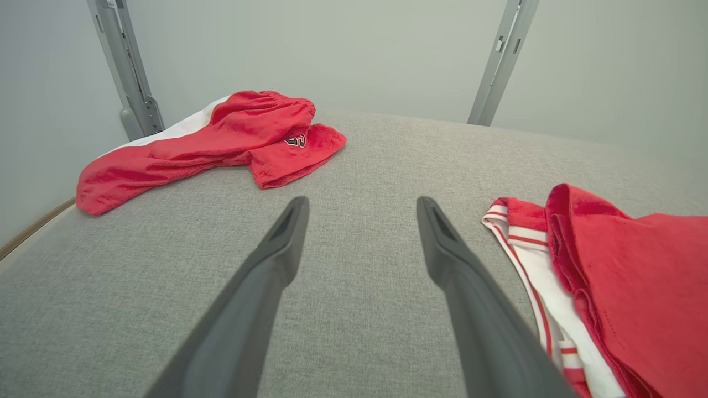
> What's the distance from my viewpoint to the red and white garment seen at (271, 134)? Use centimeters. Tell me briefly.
30.4 cm.
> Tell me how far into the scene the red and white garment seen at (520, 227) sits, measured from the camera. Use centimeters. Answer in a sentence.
I'd say 23.9 cm.
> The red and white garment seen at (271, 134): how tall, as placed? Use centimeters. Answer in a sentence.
I'd say 4.2 cm.
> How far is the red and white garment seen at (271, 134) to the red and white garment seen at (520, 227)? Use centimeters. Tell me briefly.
roughly 26.8 cm
